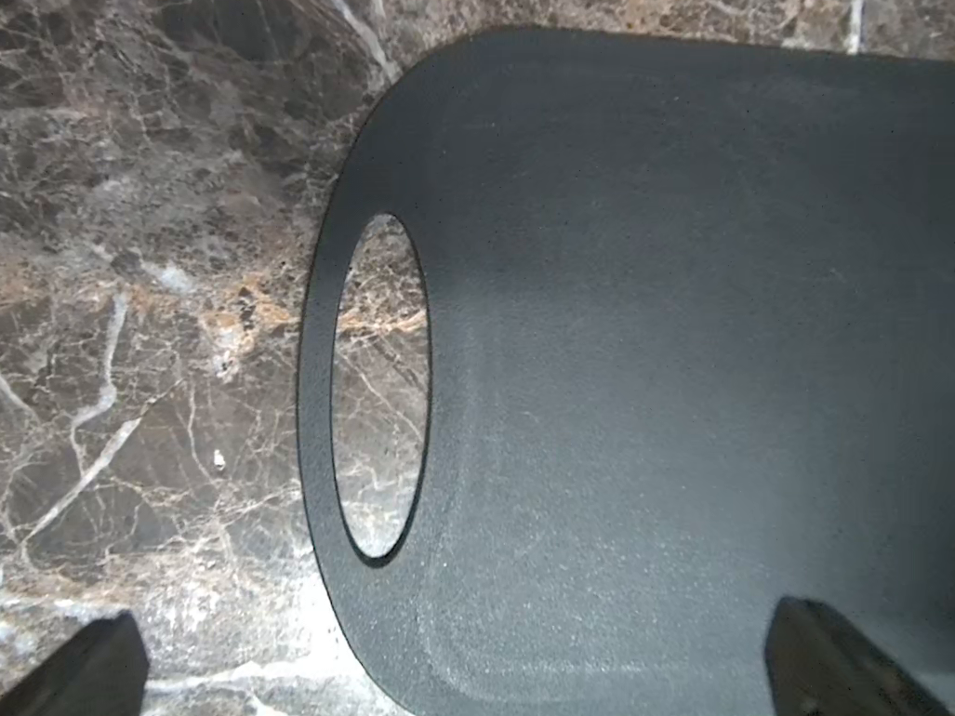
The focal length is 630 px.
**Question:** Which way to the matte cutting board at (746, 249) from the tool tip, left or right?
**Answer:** I'd say right.

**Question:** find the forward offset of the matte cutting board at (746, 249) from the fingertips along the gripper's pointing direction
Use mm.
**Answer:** 128 millimeters along the approach axis.

